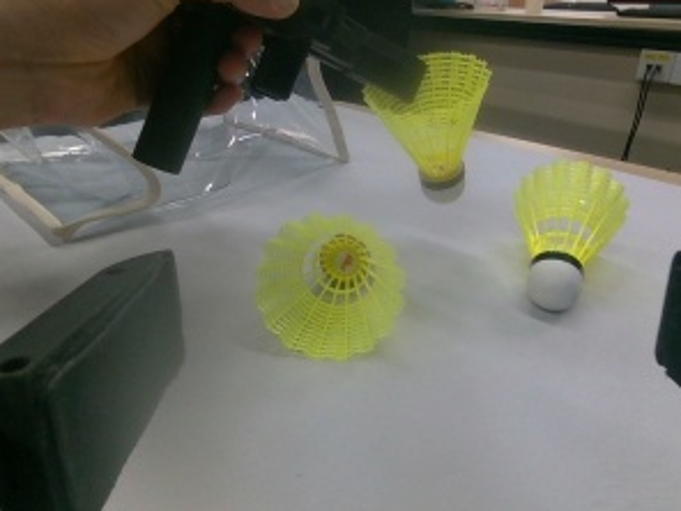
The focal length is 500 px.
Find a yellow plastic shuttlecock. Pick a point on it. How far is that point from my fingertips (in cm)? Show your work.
Where the fingertips would meet: pixel (413, 272), depth ≈ 11.2 cm
Yellow plastic shuttlecock: pixel (330, 275), depth ≈ 25.7 cm
Forward = object depth − fingertip depth = 25.7 − 11.2 = 14.5 cm
Right of the fingertips ≈ -3.1 cm
Down from the fingertips ≈ 1.2 cm
Distance = √(forward² + right² + down²) = √(14.5² + (-3.1)² + 1.2²) = 14.9 cm
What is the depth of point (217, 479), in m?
0.168
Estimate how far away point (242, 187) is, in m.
0.405
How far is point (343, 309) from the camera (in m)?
0.241
